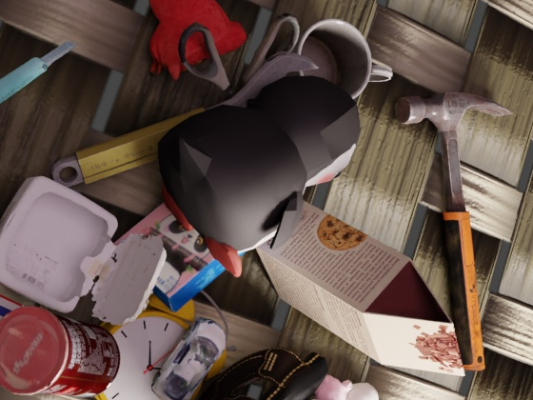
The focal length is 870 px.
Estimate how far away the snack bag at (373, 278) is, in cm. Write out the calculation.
Edges: (262, 245), (462, 374)
Real size: about 22.7 cm
Size in pixels = sqrt((462 - 262)^2 + (374 - 245)^2) = 238 px
Distance from the camera = focal length * real size / size in pixels = 870 * 22.7 / 238 = 83.0 cm
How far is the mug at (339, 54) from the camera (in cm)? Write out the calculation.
Edges: (299, 37), (391, 79)
Real size: about 10.4 cm
Size in pixels = sqrt((391 - 299)^2 + (79 - 37)^2) = 101 px
Distance from the camera = focal length * real size / size in pixels = 870 * 10.4 / 101 = 89.6 cm
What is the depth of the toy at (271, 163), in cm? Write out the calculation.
Edges: (189, 226), (333, 83)
Real size: about 18.1 cm
Size in pixels = sqrt((333 - 189)^2 + (226 - 83)^2) = 203 px
Distance from the camera = focal length * real size / size in pixels = 870 * 18.1 / 203 = 77.6 cm
